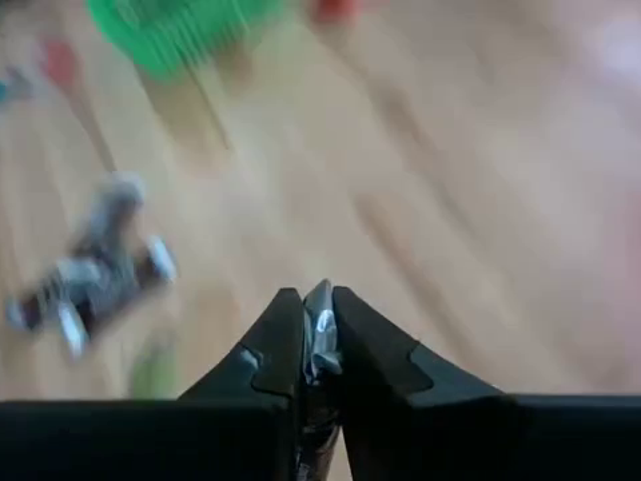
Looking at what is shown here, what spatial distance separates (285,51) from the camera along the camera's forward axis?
32.7cm

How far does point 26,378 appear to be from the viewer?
25.5 cm

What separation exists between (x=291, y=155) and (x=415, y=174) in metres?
0.081

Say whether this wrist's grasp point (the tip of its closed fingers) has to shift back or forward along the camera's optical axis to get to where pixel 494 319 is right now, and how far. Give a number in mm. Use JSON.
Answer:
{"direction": "forward", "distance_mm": 120}

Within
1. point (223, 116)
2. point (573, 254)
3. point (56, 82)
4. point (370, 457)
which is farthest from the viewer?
point (56, 82)

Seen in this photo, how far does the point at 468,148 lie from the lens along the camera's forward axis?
0.270 m

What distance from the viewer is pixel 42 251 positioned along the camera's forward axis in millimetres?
291

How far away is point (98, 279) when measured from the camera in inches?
10.31

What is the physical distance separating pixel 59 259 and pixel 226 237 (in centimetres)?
12.2

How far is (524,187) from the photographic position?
255 mm

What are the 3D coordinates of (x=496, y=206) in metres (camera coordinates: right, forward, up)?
(0.097, 0.253, 0.019)

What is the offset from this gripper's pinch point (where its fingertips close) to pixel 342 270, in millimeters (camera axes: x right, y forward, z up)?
(12, 143, 0)

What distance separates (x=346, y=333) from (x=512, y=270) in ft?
0.595

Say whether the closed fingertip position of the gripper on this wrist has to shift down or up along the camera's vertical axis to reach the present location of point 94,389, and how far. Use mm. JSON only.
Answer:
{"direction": "down", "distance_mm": 71}

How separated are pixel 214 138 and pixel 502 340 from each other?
22.1 centimetres

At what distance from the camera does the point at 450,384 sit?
0.064 m

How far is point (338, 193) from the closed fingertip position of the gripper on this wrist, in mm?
170

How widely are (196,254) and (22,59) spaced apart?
0.291m

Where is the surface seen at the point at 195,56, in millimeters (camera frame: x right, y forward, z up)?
(-100, 338, 147)

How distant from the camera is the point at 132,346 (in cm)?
25.3

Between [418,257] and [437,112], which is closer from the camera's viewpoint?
[418,257]

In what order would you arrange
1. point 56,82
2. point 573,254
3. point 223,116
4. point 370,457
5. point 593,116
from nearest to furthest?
1. point 370,457
2. point 573,254
3. point 593,116
4. point 223,116
5. point 56,82

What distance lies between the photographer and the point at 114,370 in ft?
0.816

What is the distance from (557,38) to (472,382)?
301 millimetres

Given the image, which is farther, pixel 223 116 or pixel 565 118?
pixel 223 116

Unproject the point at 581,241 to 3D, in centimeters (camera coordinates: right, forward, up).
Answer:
(13.5, 23.9, 0.0)

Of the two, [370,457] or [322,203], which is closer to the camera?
[370,457]
